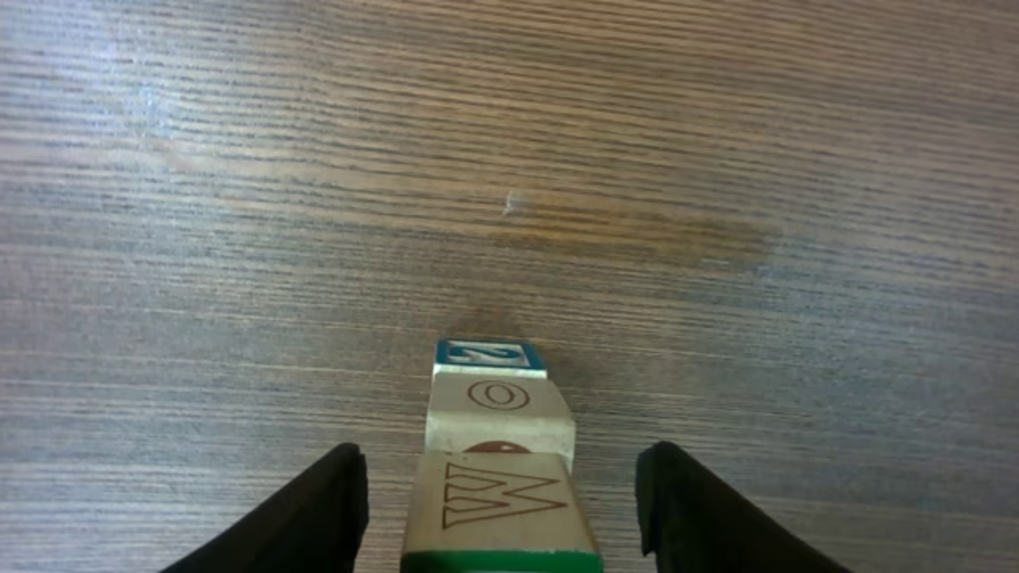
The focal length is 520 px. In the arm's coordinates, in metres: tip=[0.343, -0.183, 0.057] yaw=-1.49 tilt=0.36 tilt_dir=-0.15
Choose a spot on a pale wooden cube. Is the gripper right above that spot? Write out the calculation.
Pale wooden cube: pixel (500, 414)
Going straight down, the gripper lands at: (505, 470)
Error right in the picture ≈ 0.000 m
Error up in the picture ≈ 0.007 m
Picture right, in the arm's axes = (cos(yaw), sin(yaw)) = (cos(-1.49), sin(-1.49)) = (0.081, -0.997)
Picture up, in the arm's axes = (-sin(yaw), cos(yaw)) = (0.997, 0.081)
Move = error right * picture right + error up * picture up = 0.000 * (0.081, -0.997) + 0.007 * (0.997, 0.081) = (0.007, 0.001) m
New position = tip + move = (0.343, -0.183) + (0.007, 0.001) = (0.350, -0.182) m
Length of the move = sqrt(0.007^2 + 0.001^2) = 0.007 m
Lined up (within 0.02 m)? 0.007 < 0.02, so yes
